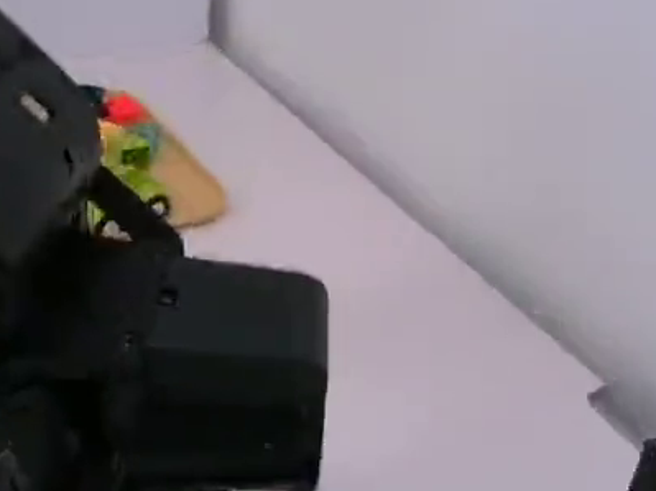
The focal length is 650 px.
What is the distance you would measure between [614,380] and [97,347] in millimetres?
497

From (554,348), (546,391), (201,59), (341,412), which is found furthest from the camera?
(201,59)

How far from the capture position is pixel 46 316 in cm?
16.6

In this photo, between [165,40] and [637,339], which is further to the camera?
[165,40]

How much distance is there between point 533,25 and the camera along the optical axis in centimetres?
53.2

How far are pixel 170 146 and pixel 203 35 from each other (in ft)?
1.044

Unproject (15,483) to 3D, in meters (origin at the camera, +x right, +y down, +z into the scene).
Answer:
(-0.046, 0.035, 0.094)

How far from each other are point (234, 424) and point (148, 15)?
82.5 centimetres

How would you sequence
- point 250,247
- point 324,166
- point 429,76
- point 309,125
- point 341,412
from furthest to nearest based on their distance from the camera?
point 309,125 → point 324,166 → point 429,76 → point 250,247 → point 341,412

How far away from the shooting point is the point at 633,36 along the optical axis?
467mm

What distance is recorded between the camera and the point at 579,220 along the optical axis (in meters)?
0.542

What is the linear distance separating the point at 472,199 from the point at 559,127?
0.409 feet

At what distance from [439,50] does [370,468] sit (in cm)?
39.8

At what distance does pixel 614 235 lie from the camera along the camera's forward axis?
52.0 cm

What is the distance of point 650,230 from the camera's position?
493mm

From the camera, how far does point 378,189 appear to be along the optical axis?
2.322 ft

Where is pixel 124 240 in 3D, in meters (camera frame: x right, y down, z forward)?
(-0.062, -0.002, 0.196)

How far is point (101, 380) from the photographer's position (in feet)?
0.542

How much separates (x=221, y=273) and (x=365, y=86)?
0.576 metres

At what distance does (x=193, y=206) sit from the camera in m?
0.625

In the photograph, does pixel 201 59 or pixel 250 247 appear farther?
pixel 201 59

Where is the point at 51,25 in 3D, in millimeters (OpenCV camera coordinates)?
(-351, -280, 813)

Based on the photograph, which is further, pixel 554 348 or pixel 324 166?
pixel 324 166
